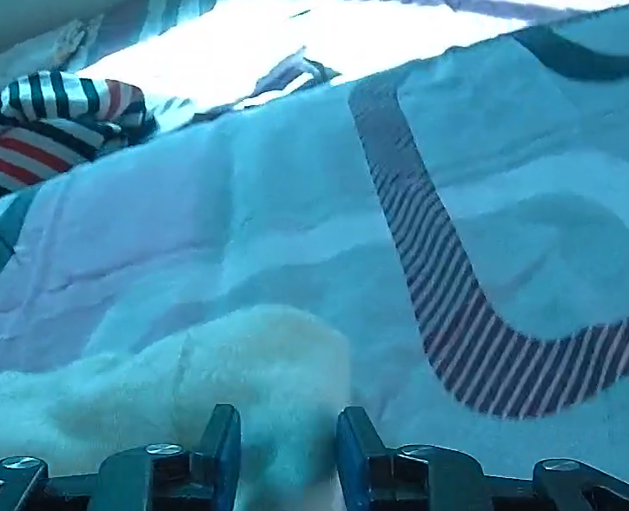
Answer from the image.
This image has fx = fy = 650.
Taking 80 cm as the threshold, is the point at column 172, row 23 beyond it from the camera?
Yes

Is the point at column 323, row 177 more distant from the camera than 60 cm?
No

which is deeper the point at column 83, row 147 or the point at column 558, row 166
point at column 83, row 147

